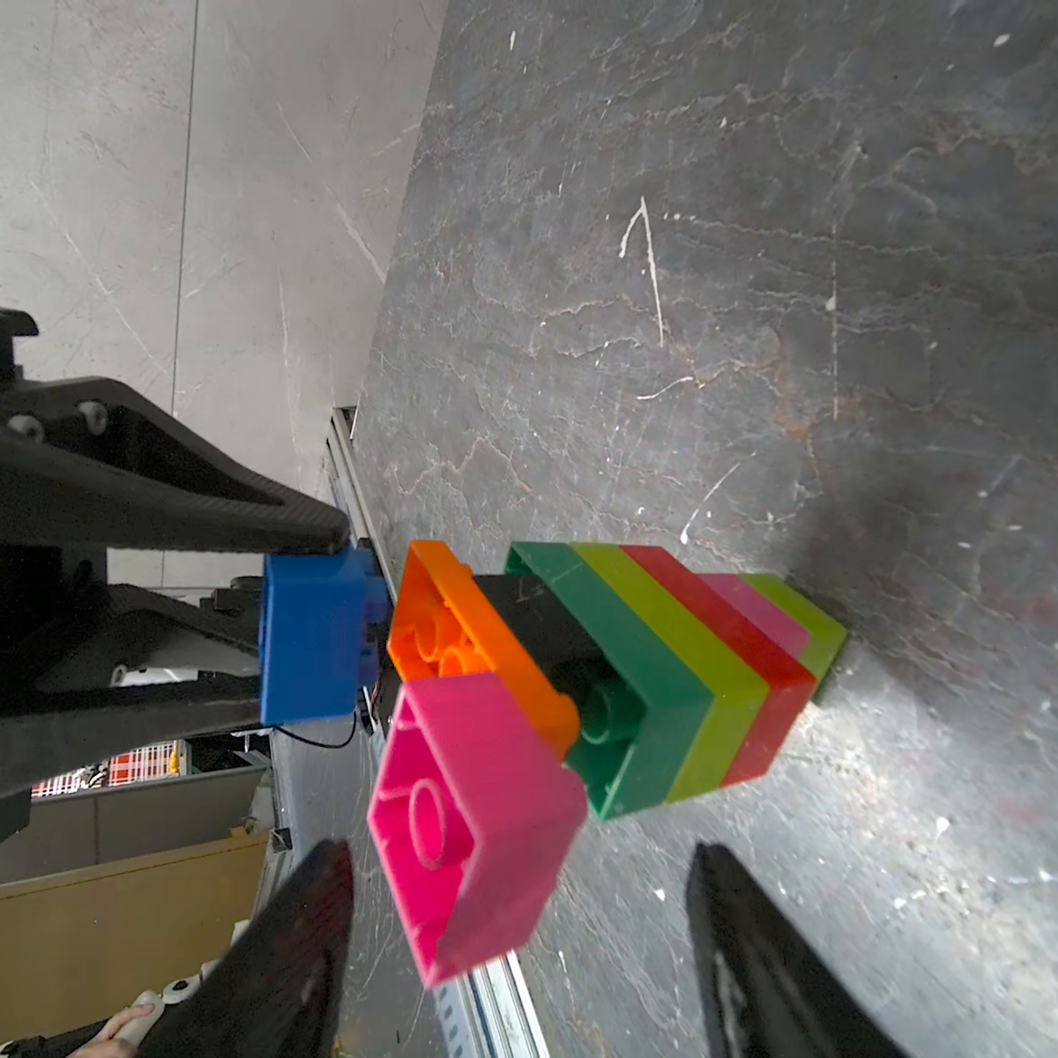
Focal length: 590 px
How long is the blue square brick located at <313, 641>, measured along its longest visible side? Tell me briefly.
around 3.4 cm
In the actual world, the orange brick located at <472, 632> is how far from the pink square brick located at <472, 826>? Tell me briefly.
They're about 4.5 cm apart.
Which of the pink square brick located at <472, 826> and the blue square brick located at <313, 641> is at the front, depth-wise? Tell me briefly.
It's the pink square brick.
